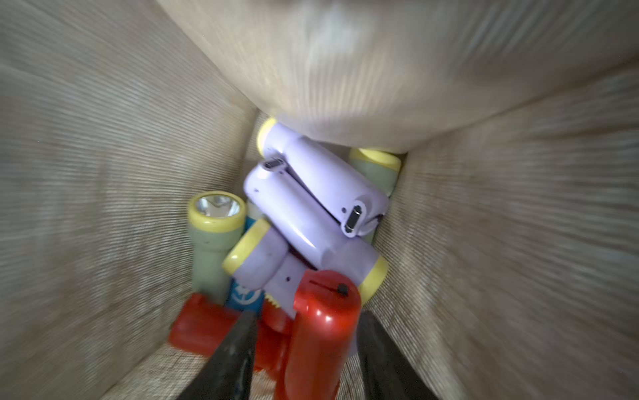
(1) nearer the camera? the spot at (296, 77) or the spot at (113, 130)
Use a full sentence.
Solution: Out of the spot at (296, 77) and the spot at (113, 130), closest to the camera is the spot at (296, 77).
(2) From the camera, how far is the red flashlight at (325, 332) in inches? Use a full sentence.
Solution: The picture puts the red flashlight at (325, 332) at a depth of 4.5 inches.
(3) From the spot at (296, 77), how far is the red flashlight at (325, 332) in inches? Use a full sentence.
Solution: Going straight from the spot at (296, 77) to the red flashlight at (325, 332) covers 4.5 inches.
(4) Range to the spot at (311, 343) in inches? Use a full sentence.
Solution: In this image, the depth of the spot at (311, 343) is roughly 4.6 inches.
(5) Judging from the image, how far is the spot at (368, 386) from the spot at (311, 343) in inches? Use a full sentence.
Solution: From the spot at (368, 386) to the spot at (311, 343) it is 1.6 inches.
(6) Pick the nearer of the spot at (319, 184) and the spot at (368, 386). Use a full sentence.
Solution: In this photo, of the spot at (319, 184) and the spot at (368, 386), the one closer to the camera is the spot at (368, 386).
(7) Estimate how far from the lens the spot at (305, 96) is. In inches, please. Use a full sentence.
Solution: In camera coordinates, the spot at (305, 96) has a depth of 4.4 inches.
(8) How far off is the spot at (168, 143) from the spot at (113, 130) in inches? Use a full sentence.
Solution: From the spot at (113, 130) to the spot at (168, 143) it is 1.3 inches.
